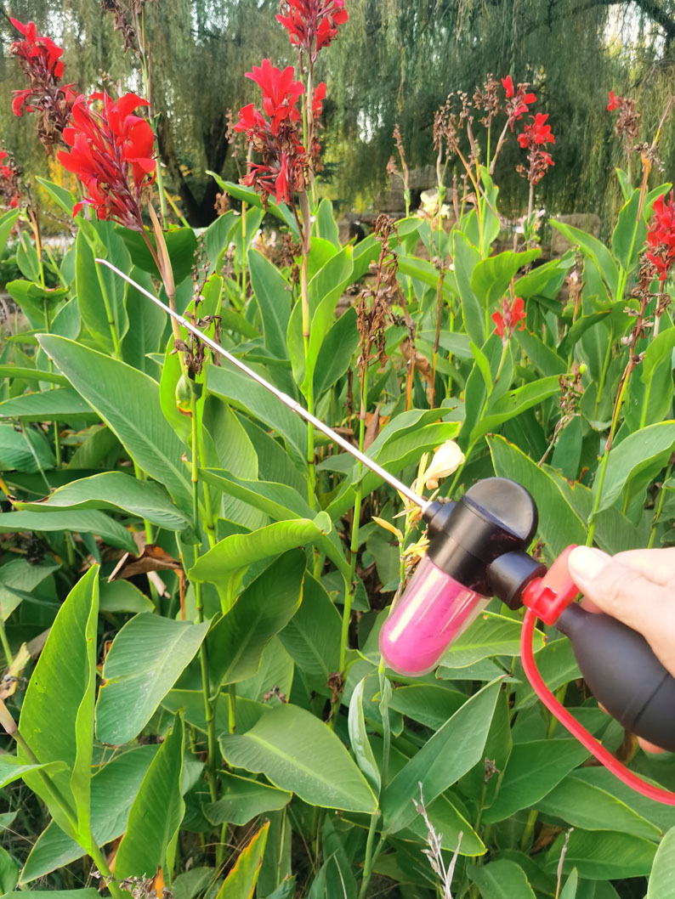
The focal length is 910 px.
Where along the depth axis is the clear plastic bottle located at (428, 620), counting from the camera? I need it in millimetres.
494 mm
Which is the far one, point (292, 188) or point (473, 582)?
Point (292, 188)
Could you work out the distance between the black bottle cap located at (480, 530) and the clear plastic bottle located at (428, 620)? I need it in millimetres.
60 mm
Estimate how far from the lens point (119, 199) is. I need it in millimetres.
644 mm
Between point (119, 199) and the red plastic lever located at (552, 590), how far is it? I need it in millimetres.
402 mm
